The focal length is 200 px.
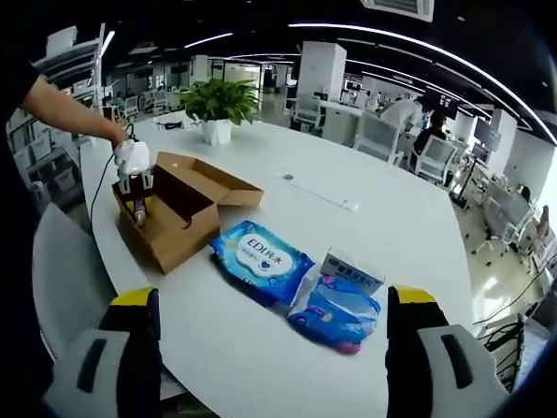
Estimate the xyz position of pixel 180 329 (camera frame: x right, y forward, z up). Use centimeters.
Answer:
(-15.5, 24.6, -19.6)

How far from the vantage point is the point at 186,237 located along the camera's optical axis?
0.33 metres

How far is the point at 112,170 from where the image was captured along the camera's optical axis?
2.040 ft

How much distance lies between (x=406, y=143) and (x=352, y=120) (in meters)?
1.07

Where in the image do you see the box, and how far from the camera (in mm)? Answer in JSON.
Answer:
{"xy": [174, 212], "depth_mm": 465}

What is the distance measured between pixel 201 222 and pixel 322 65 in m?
5.77

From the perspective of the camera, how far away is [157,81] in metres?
4.74

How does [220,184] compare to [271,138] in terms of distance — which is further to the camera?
[271,138]

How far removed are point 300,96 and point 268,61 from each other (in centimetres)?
344.5

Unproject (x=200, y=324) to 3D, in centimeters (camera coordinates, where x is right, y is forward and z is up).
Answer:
(-12.5, 26.2, -18.7)

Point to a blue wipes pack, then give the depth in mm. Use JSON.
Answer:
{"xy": [262, 257], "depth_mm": 345}

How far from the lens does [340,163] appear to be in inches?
32.72

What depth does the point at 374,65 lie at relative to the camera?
14.617 feet

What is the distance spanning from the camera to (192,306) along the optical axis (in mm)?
285

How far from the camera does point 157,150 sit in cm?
81.0

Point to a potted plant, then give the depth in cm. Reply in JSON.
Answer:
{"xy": [219, 105], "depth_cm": 74.2}

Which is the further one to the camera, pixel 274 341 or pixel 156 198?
pixel 156 198

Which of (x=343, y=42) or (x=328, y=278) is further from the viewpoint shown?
(x=343, y=42)

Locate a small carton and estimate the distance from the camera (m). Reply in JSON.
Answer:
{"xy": [350, 266], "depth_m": 0.316}

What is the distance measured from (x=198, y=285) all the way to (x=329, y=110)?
10.731 feet

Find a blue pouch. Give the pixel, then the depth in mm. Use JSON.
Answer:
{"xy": [337, 315], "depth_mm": 244}

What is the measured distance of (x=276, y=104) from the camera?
520.0cm

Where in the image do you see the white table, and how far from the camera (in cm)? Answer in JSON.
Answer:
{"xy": [365, 237], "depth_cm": 46.7}
